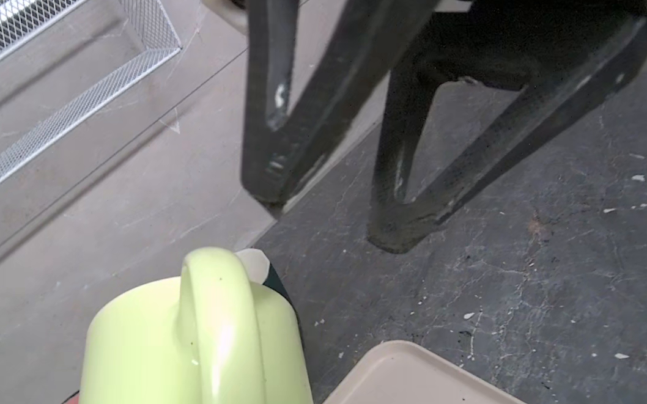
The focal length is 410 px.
the surface at (66, 106) to the surface at (336, 329) dist (centimeters) = 39.6
direct distance the surface at (520, 137)–the surface at (624, 0) (centimeters) = 3.4
the surface at (394, 306) to the surface at (537, 24) straight line (centimeters) = 34.6
the surface at (624, 0) z-depth (centimeters) = 11.8
range offset the surface at (394, 306) behind the surface at (537, 24) (centimeters) = 31.3
